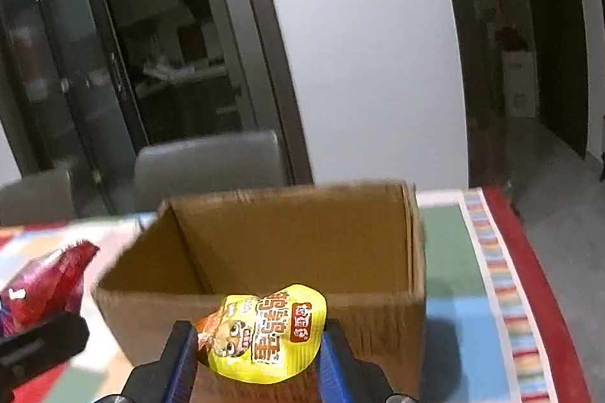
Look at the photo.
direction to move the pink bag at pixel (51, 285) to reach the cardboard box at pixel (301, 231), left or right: right
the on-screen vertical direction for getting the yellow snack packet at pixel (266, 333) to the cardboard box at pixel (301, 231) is up
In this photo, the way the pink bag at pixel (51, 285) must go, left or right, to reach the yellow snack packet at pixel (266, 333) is right.
